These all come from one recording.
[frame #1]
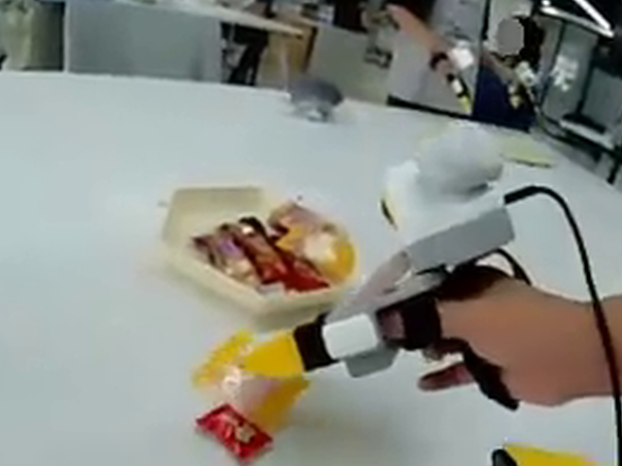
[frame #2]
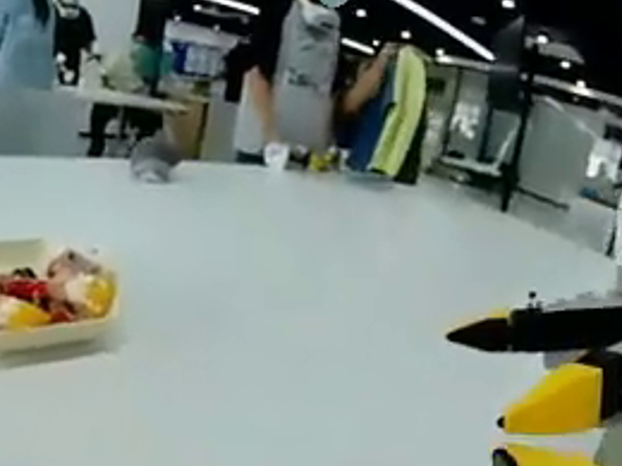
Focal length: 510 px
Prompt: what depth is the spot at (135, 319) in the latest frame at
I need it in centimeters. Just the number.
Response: 48.7

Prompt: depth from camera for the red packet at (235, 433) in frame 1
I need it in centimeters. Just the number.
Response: 30.3

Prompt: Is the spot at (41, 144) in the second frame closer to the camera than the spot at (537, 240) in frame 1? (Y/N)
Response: N

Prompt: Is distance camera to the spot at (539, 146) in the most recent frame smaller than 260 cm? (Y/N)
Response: N

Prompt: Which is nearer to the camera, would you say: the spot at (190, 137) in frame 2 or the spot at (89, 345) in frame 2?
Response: spot at (89, 345) in frame 2

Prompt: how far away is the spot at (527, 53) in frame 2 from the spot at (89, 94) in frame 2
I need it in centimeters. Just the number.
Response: 261.6

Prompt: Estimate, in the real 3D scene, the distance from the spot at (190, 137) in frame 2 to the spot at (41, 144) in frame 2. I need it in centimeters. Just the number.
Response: 358.5

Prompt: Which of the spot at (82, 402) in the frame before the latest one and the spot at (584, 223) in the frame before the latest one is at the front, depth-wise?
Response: spot at (82, 402) in the frame before the latest one

